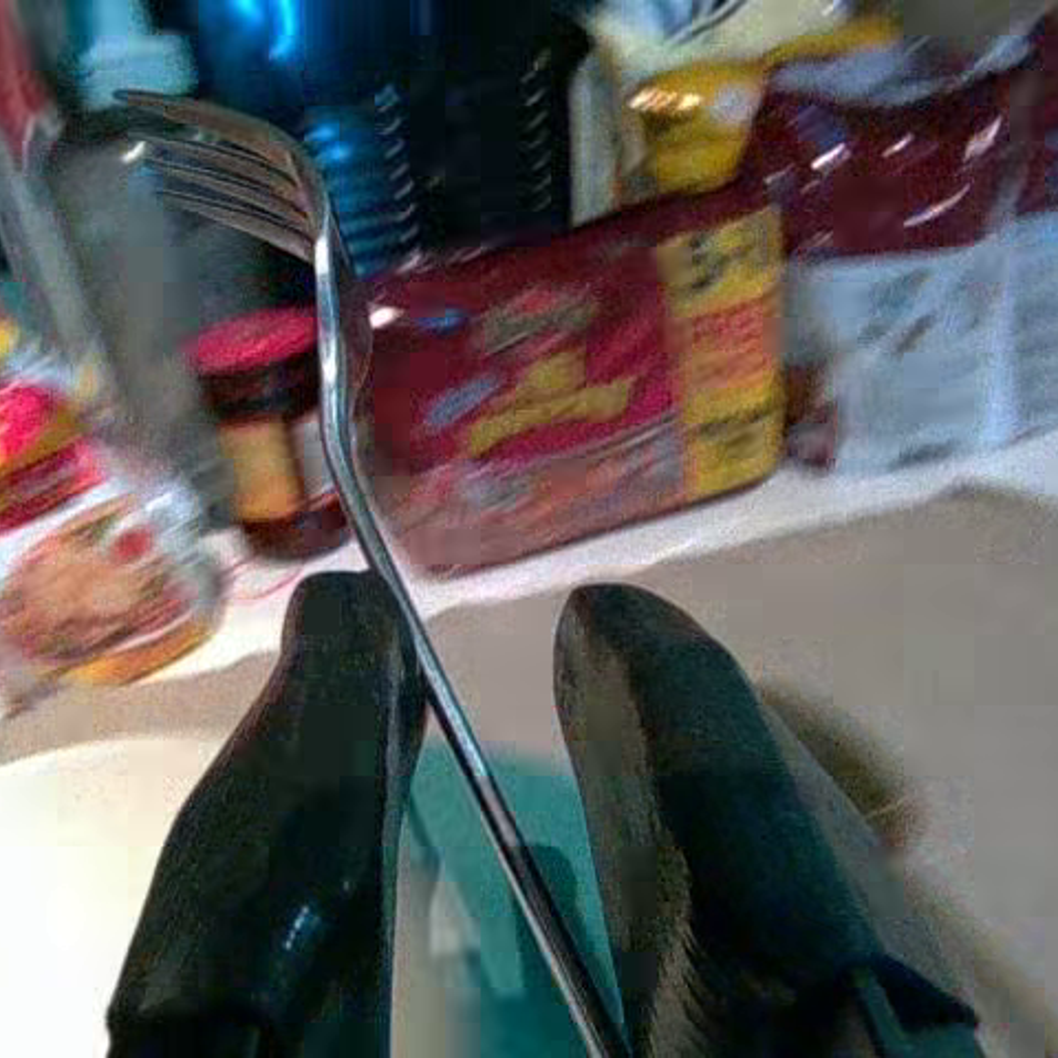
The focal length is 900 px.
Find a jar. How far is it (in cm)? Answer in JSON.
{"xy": [256, 362], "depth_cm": 39.6}
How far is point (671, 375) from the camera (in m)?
0.377
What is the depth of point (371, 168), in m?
0.523
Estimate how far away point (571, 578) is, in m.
0.375
